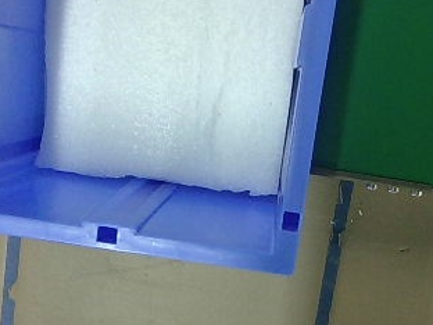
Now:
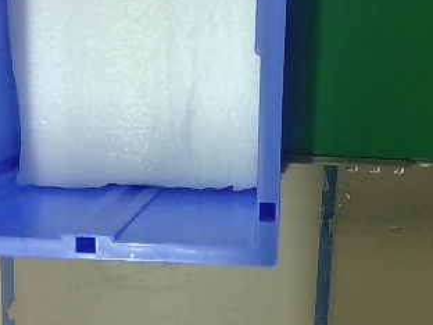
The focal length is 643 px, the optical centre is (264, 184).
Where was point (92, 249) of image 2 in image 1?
[113, 240]
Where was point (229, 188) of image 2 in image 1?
[246, 192]
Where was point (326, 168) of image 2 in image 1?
[343, 183]
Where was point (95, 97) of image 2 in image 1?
[123, 89]
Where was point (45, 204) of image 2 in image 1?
[64, 189]
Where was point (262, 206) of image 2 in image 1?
[287, 215]
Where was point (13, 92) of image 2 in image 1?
[42, 74]
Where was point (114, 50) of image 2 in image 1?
[148, 44]
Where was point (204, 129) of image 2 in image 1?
[228, 132]
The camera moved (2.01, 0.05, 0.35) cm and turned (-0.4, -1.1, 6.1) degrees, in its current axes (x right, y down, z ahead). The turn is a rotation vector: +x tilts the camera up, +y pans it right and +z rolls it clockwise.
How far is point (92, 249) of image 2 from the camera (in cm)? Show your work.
In image 1: (113, 240)
Lens distortion: small
With the camera's turn undone = (113, 240) rotated by (0.4, 1.1, -6.1) degrees = (133, 250)
Parallax in x = 133 - 92 = 41 px
Pixels from centre = 133 - 264 = -131 px
Depth = (focal length × move right - pixels from centre × move ahead) / parallax = (643 × 2.01 - (-131) × 0.35) / 41 = (1292.43 - (-45.85)) / 41 = 1338.28 / 41 = 32.6 cm
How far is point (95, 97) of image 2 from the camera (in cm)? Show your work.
In image 1: (123, 89)
Lens distortion: small
With the camera's turn undone = (123, 89) rotated by (0.4, 1.1, -6.1) degrees = (126, 100)
Parallax in x = 126 - 95 = 31 px
Pixels from centre = 126 - 264 = -138 px
Depth = (focal length × move right - pixels from centre × move ahead) / parallax = (643 × 2.01 - (-138) × 0.35) / 31 = (1292.43 - (-48.3)) / 31 = 1340.73 / 31 = 43.2 cm
